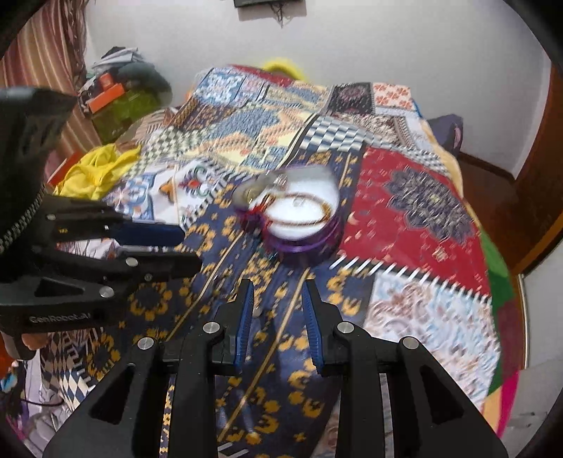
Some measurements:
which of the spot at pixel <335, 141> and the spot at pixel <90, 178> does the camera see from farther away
the spot at pixel <90, 178>

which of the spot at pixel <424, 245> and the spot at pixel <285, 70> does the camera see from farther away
the spot at pixel <285, 70>

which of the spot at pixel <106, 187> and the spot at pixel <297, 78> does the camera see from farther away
the spot at pixel <297, 78>

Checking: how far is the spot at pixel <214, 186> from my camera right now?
0.259 m

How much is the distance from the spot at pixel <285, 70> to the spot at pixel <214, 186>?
1.270 m

